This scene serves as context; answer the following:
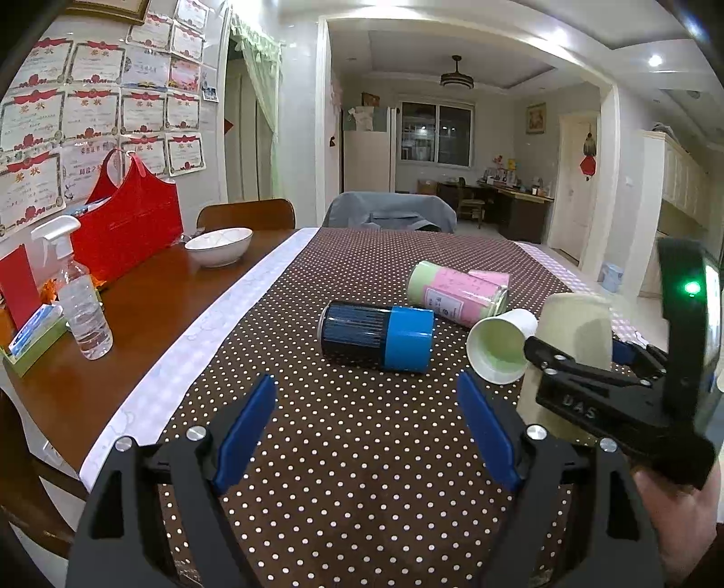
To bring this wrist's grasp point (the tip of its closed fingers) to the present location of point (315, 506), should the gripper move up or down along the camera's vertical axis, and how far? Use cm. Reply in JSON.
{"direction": "down", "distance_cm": 10.7}

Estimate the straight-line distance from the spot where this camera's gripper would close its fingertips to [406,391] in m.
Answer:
0.147

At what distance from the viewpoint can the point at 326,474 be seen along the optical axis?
180 millimetres

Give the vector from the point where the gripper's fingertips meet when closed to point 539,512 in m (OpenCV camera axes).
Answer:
(0.038, 0.010, -0.093)

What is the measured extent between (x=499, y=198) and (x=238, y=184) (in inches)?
146.28

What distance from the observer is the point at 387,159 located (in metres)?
3.472

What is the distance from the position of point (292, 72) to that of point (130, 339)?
100.69 inches

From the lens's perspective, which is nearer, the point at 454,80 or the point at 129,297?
the point at 129,297

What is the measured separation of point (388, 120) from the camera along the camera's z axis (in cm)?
321.4

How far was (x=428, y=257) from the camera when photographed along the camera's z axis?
607mm

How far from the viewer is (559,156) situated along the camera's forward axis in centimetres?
283.0

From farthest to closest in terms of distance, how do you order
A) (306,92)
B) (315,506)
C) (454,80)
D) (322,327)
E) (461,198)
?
(461,198) → (454,80) → (306,92) → (322,327) → (315,506)

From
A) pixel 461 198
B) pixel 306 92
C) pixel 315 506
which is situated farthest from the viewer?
pixel 461 198

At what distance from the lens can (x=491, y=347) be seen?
0.286 metres

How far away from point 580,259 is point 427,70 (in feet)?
11.980

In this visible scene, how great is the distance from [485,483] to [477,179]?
17.540ft

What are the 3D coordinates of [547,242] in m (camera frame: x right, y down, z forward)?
(2.677, -0.901, 3.373)

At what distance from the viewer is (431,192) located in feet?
15.010

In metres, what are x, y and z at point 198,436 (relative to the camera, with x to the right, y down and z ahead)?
(-0.050, 0.040, 0.066)

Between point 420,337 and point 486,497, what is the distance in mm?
154

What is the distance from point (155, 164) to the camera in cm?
79.2

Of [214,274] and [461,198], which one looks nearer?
[214,274]

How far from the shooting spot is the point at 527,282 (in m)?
0.503

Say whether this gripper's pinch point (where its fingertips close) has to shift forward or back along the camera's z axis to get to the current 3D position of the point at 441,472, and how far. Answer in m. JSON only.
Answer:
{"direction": "forward", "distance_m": 0.048}

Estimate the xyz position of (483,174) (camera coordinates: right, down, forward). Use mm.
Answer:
(2211, -2401, 4415)

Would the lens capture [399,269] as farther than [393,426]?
Yes

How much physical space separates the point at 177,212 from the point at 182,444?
98.3 centimetres
